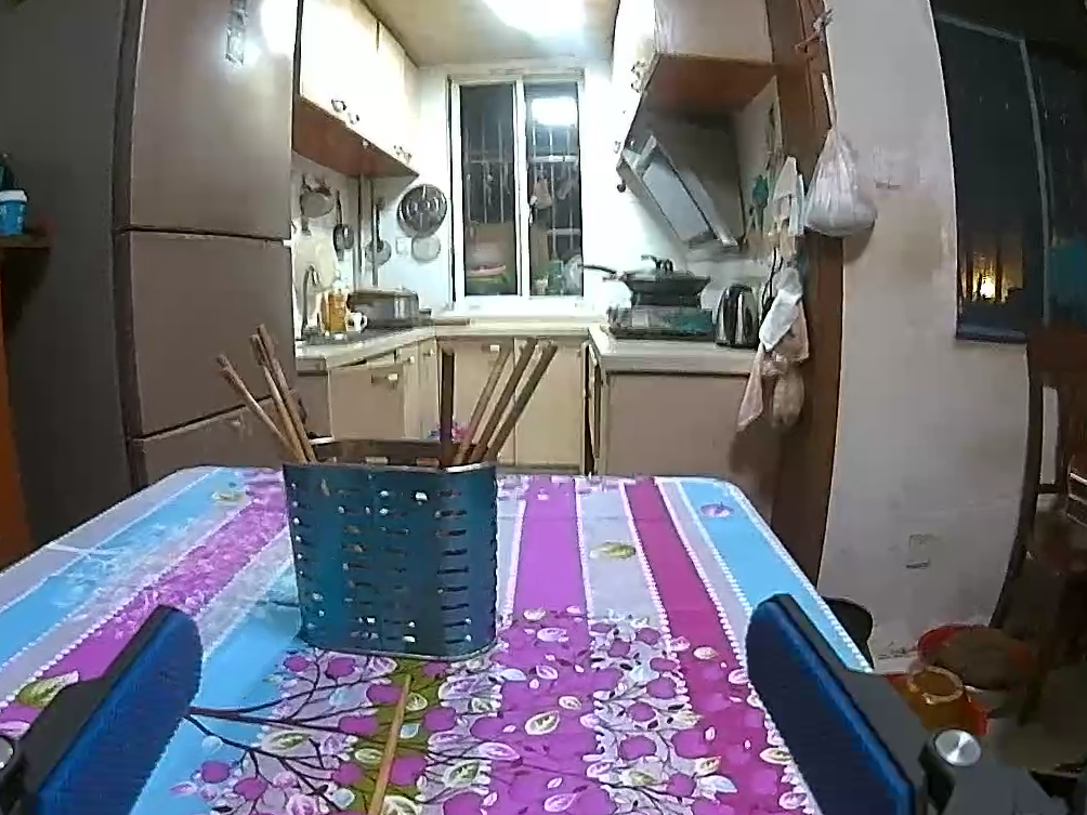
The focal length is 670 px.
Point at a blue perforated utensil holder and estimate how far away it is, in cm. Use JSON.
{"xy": [390, 540], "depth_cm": 42.4}
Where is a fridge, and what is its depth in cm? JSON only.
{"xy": [131, 90], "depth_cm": 89.5}
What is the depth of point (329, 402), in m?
1.959
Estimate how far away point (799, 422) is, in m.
1.578
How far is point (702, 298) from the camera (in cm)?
237.8
